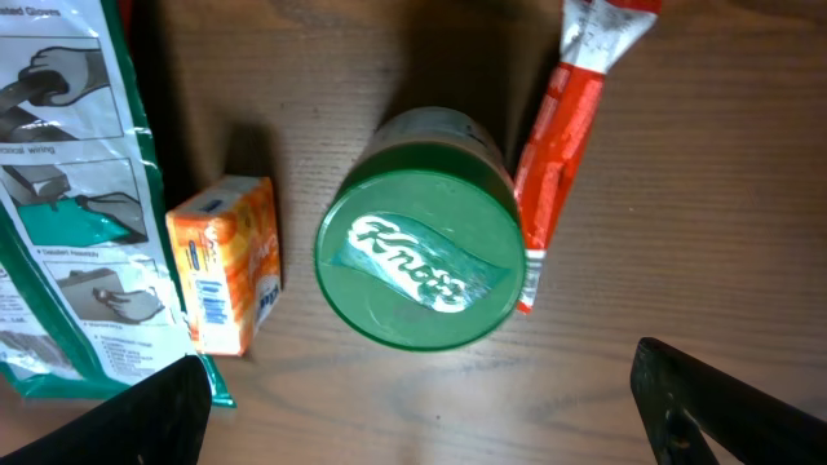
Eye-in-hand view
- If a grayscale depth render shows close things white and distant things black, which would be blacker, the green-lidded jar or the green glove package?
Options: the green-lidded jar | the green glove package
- the green glove package
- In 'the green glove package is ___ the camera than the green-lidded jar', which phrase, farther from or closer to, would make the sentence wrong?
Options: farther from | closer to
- closer to
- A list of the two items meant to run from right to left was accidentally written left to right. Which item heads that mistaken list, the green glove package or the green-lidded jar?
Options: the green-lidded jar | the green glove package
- the green glove package
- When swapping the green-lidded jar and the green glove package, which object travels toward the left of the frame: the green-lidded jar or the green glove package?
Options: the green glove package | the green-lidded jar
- the green-lidded jar
